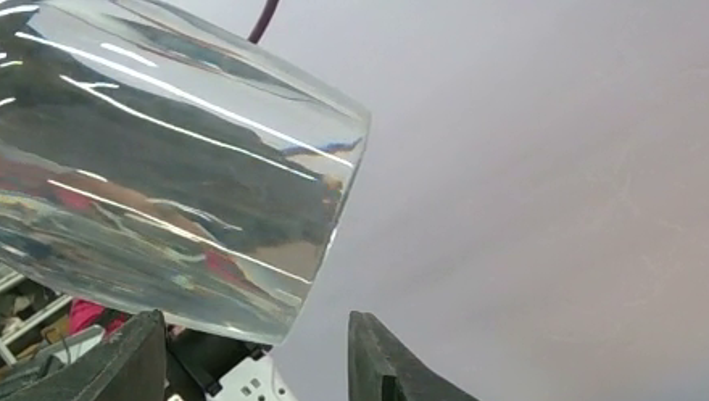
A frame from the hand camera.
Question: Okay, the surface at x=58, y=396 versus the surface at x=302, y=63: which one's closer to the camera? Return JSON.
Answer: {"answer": "surface at x=58, y=396"}

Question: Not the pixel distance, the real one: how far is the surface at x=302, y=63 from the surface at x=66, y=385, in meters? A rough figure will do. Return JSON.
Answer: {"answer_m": 0.67}

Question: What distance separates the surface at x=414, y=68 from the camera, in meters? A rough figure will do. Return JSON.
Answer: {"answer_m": 0.71}

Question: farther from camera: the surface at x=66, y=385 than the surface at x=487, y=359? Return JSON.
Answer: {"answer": false}

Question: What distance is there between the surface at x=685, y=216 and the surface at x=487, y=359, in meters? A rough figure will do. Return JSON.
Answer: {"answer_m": 0.25}

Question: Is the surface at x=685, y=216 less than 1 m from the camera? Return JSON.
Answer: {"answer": true}

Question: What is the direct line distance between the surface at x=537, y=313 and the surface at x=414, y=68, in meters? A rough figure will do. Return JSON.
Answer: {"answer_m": 0.29}

